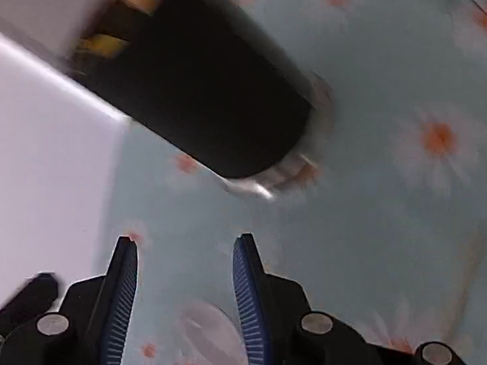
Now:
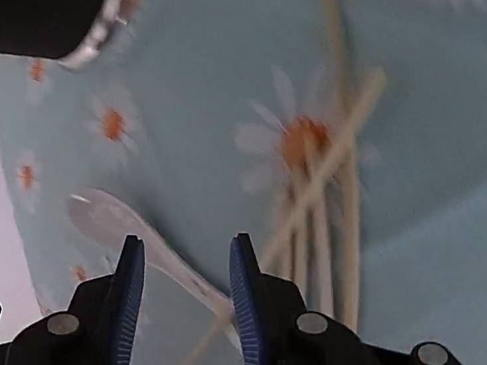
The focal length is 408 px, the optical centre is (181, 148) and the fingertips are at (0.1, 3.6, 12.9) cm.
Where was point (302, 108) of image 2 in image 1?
[407, 334]
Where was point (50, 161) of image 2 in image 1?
[163, 247]
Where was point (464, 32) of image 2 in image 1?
out of view
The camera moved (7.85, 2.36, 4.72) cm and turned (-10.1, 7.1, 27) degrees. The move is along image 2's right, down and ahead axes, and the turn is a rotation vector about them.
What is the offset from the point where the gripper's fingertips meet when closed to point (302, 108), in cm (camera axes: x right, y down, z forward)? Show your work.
In image 1: (407, 334)
Lens distortion: too large to triangulate
Estimated depth ≈ 16.3 cm
Right of the camera ≈ 5.0 cm
Down from the camera ≈ -1.7 cm
Offset = (right, down, depth) - fingertips = (5.0, -1.7, 16.3) - (0.1, 3.6, 12.9) = (4.9, -5.3, 3.4) cm
Would the fingertips close on that exact spot? no
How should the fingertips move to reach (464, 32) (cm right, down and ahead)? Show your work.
In image 1: out of view, so can't triangulate
Estimated depth ≈ 11.2 cm
Right of the camera ≈ 9.9 cm
Down from the camera ≈ -4.0 cm
Offset = (right, down, depth) - fingertips = (9.9, -4.0, 11.2) - (0.1, 3.6, 12.9) = (9.8, -7.6, -1.7) cm
Would the fingertips close on that exact spot? no
